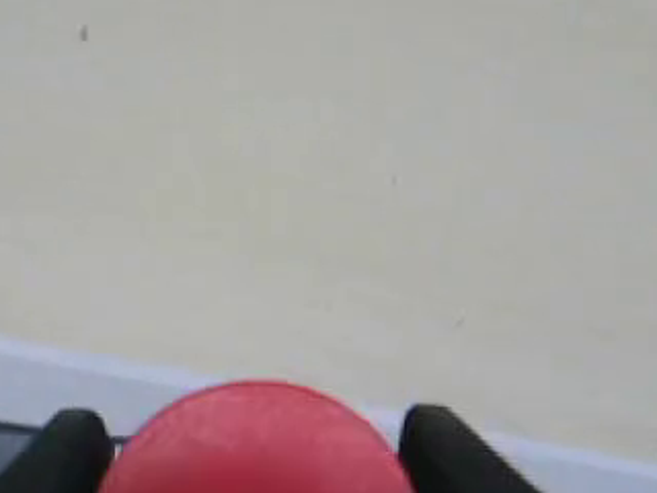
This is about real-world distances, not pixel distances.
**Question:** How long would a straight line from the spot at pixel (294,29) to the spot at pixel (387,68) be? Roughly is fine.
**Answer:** It's about 3 centimetres.

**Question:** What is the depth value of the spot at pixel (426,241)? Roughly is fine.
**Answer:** Depth: 27 centimetres.

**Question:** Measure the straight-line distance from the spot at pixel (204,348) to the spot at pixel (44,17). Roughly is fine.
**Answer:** That's roughly 10 centimetres.

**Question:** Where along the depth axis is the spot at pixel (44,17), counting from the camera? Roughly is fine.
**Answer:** 27 centimetres, roughly.

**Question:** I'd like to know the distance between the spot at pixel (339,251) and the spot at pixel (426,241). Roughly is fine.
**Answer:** Looks like 2 centimetres.

